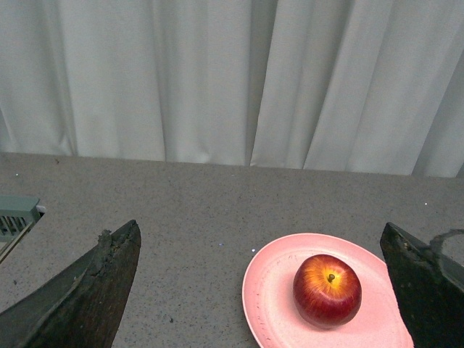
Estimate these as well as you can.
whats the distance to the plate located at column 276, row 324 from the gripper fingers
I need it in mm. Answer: 310 mm.
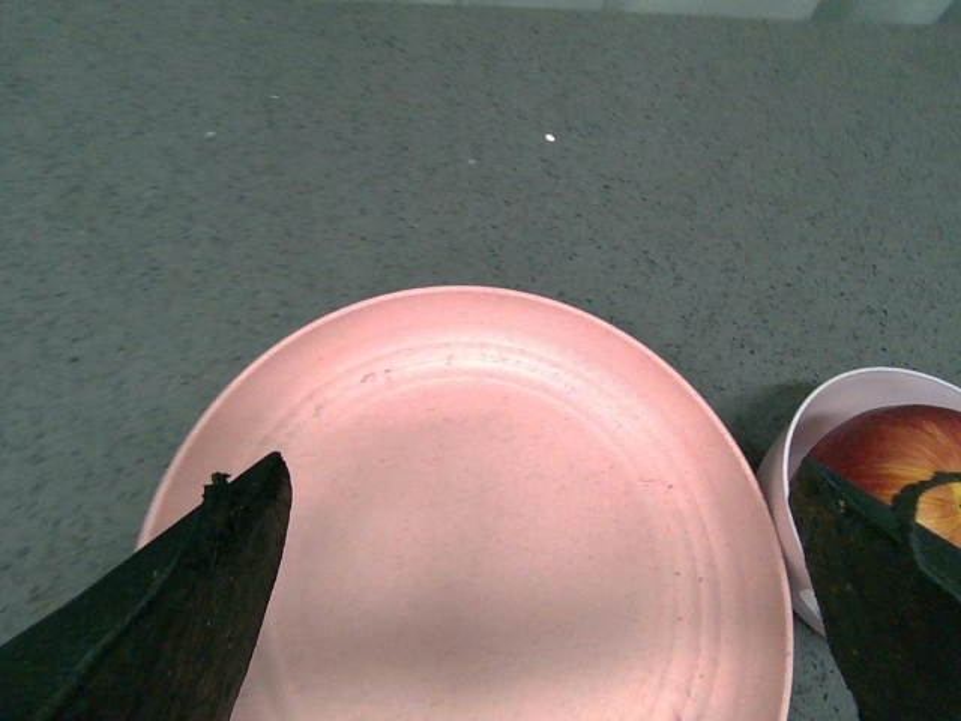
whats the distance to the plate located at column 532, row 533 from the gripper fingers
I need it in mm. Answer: 143 mm.
